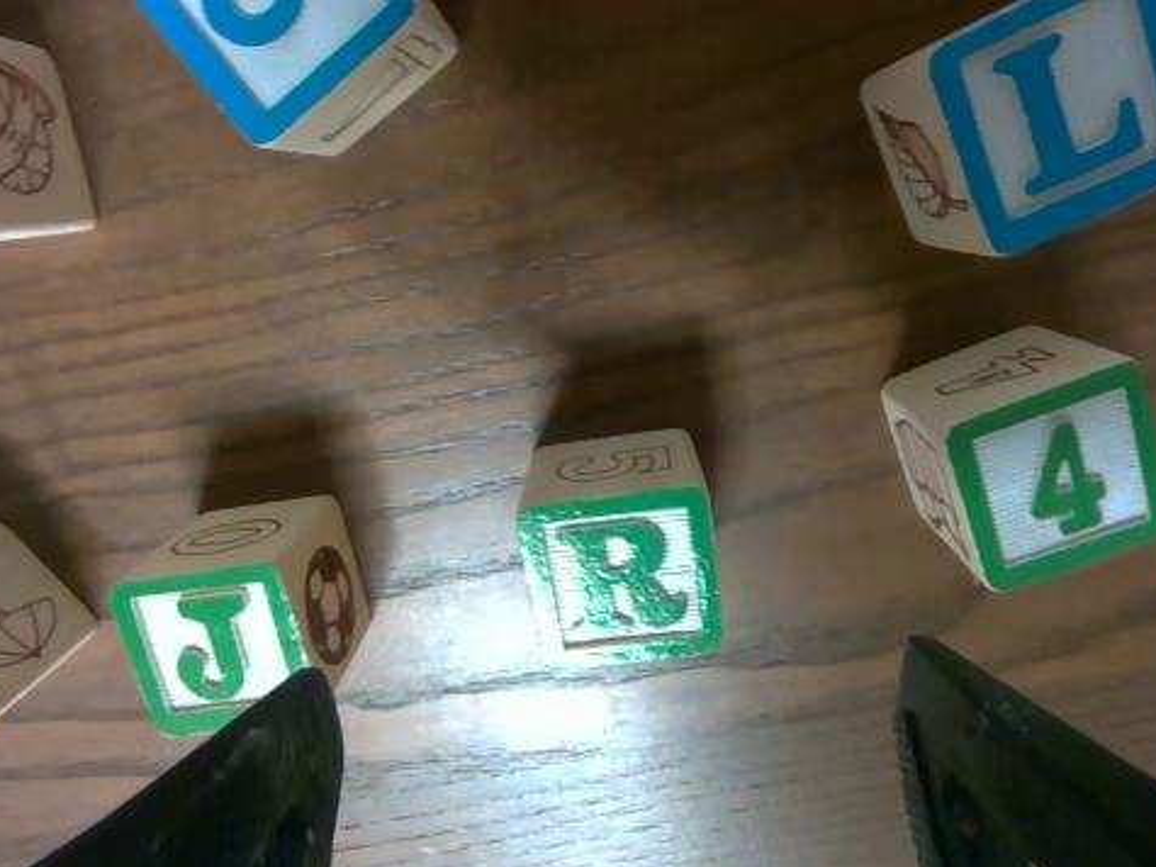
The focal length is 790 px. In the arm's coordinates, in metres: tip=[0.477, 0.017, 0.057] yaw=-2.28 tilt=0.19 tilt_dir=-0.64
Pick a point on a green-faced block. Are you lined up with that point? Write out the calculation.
Green-faced block: at (616, 527)
Where the gripper would land: (598, 603)
Gap right in the picture ≈ 0.002 m
Gap up in the picture ≈ 0.014 m
Picture right, in the arm's axes = (cos(yaw), sin(yaw)) = (cos(-2.28), sin(-2.28)) = (-0.651, -0.759)
Picture up, in the arm's axes = (-sin(yaw), cos(yaw)) = (0.759, -0.651)
Move = gap right · picture right + gap up · picture up = 0.002 · (-0.651, -0.759) + 0.014 · (0.759, -0.651) = (0.009, -0.011) m
Target = tip + move = (0.477, 0.017) + (0.009, -0.011) = (0.486, 0.006) m
Distance to move = √(0.009² + (-0.011)²) = 0.014 m
Lined up (within 0.02 m)? 0.014 < 0.02, so yes
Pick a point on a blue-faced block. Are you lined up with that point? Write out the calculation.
Blue-faced block: at (307, 64)
Where the gripper would land: (598, 603)
Gap right in the picture ≈ -0.040 m
Gap up in the picture ≈ 0.079 m
Picture right, in the arm's axes = (cos(yaw), sin(yaw)) = (cos(-2.28), sin(-2.28)) = (-0.651, -0.759)
Picture up, in the arm's axes = (-sin(yaw), cos(yaw)) = (0.759, -0.651)
Move = gap right · picture right + gap up · picture up = -0.040 · (-0.651, -0.759) + 0.079 · (0.759, -0.651) = (0.086, -0.021) m
Target = tip + move = (0.477, 0.017) + (0.086, -0.021) = (0.563, -0.004) m
Distance to move = √(0.086² + (-0.021)²) = 0.089 m
Lined up (within 0.02 m)? 0.089 ≥ 0.02, so no
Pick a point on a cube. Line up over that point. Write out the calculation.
Cube: at (1023, 422)
Where the gripper would land: (598, 603)
Gap right in the picture ≈ 0.062 m
Gap up in the picture ≈ 0.031 m
Picture right, in the arm's axes = (cos(yaw), sin(yaw)) = (cos(-2.28), sin(-2.28)) = (-0.651, -0.759)
Picture up, in the arm's axes = (-sin(yaw), cos(yaw)) = (0.759, -0.651)
Move = gap right · picture right + gap up · picture up = 0.062 · (-0.651, -0.759) + 0.031 · (0.759, -0.651) = (-0.017, -0.067) m
Target = tip + move = (0.477, 0.017) + (-0.017, -0.067) = (0.460, -0.050) m
Distance to move = √((-0.017)² + (-0.067)²) = 0.069 m
Lined up before the move (within 0.02 m)? 0.069 ≥ 0.02, so no
